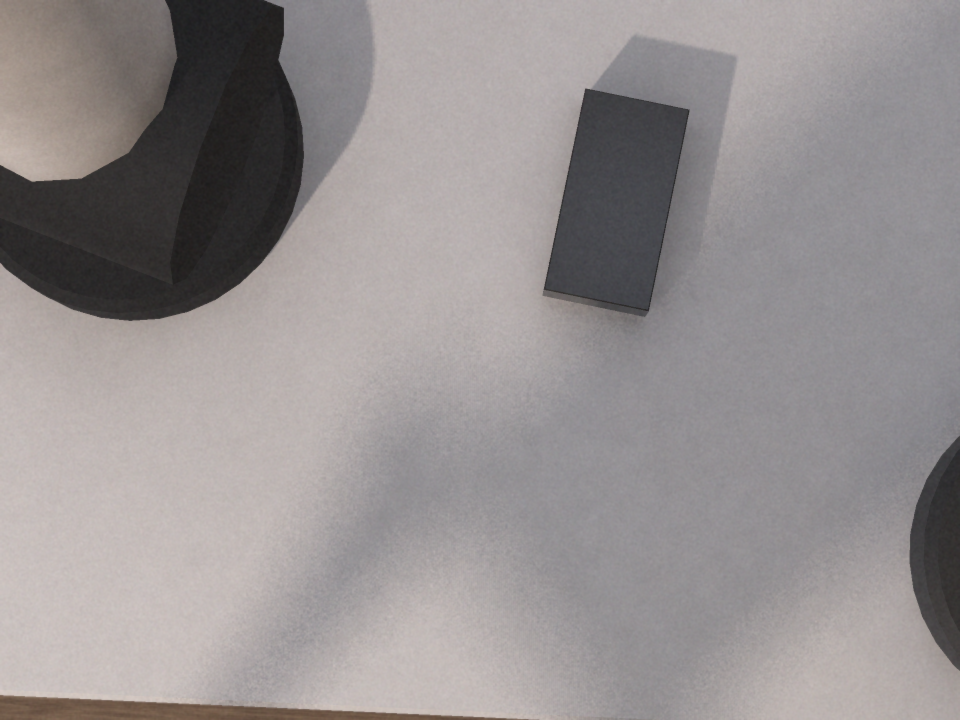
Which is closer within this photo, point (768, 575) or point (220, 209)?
point (220, 209)

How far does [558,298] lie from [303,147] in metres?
0.10

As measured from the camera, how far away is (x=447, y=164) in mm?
840

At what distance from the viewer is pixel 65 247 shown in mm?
803

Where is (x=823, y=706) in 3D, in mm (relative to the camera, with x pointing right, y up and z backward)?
(118, -119, -825)

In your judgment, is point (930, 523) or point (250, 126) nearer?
point (250, 126)

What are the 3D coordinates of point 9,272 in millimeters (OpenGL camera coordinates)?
(-164, 31, -837)

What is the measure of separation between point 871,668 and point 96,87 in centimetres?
36.4

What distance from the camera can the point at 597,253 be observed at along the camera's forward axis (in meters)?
0.82

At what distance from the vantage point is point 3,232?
0.80 meters

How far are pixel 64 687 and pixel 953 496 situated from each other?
309 mm

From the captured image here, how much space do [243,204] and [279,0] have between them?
0.09m

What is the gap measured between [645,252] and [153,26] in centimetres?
24.0

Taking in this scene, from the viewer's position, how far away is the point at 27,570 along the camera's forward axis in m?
0.83

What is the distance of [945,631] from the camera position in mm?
795

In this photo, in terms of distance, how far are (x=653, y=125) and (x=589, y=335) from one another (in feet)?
0.25

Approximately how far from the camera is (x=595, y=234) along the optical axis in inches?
32.19

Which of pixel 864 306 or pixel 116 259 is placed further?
pixel 864 306

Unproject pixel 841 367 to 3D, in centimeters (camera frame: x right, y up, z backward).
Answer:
(12.6, -0.3, -83.4)

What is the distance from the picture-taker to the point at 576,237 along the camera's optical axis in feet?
2.68

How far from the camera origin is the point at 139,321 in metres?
0.84
